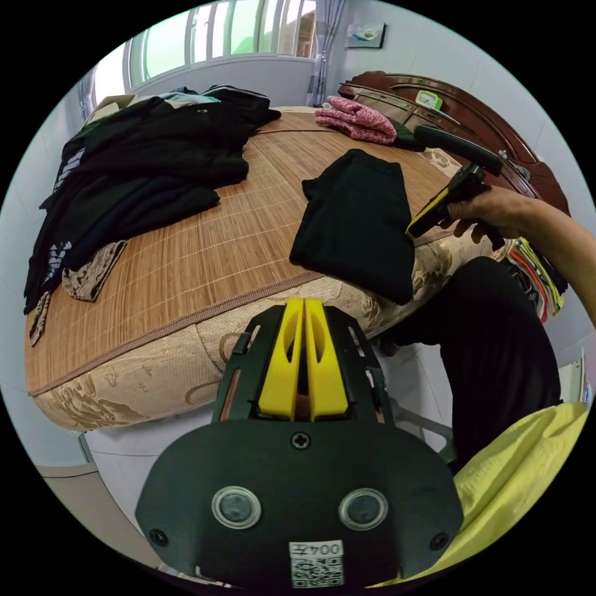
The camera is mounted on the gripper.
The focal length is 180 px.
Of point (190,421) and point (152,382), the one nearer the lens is point (152,382).
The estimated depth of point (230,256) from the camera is 26.4 centimetres.
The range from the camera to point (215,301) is 22.8 centimetres.
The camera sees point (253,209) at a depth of 32.4 centimetres.
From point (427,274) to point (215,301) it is 40.4 centimetres.
